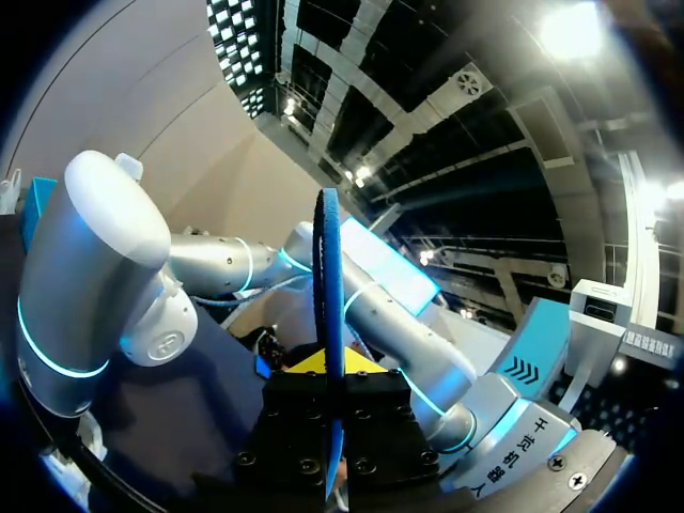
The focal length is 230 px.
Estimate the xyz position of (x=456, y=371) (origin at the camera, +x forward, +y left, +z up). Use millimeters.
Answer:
(284, -179, -168)

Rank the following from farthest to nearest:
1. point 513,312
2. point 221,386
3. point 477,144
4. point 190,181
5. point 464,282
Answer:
point 464,282 → point 513,312 → point 477,144 → point 190,181 → point 221,386

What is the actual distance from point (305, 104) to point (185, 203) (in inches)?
302.39

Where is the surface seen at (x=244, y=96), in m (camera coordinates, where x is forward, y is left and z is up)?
(6.321, 3.631, 6.263)

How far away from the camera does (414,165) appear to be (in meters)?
6.66

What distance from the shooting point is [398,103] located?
4.99 m

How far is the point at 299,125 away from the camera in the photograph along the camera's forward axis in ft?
27.74

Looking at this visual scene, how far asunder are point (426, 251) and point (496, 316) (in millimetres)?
4169

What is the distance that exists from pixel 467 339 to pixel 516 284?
5.75 meters

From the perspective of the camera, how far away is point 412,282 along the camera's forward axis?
1.70 m

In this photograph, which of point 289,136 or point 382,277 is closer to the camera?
point 382,277

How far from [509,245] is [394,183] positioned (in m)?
4.67

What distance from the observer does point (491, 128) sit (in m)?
3.74

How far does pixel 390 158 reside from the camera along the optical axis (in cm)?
716.3

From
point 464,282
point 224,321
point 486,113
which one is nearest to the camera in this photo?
point 224,321

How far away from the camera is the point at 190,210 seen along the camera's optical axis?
204.3 centimetres

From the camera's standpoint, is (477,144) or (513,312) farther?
(513,312)

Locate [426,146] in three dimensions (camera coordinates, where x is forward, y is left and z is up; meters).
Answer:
(5.687, -2.557, 3.373)

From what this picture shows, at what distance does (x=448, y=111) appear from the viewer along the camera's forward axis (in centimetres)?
415.3

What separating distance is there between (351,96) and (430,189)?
4.03m

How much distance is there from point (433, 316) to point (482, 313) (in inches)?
298.37

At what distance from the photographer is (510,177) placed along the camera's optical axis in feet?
13.94

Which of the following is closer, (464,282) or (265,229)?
(265,229)
